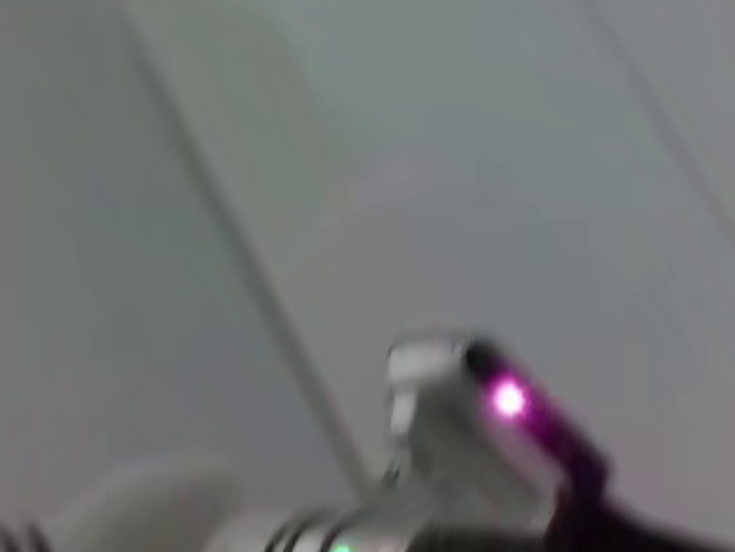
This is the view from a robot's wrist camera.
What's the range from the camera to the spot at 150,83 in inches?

59.3 inches

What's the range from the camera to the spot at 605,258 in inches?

35.4 inches

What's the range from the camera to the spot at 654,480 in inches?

37.8 inches

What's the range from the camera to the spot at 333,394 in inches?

56.9 inches

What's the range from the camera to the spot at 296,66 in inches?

47.0 inches

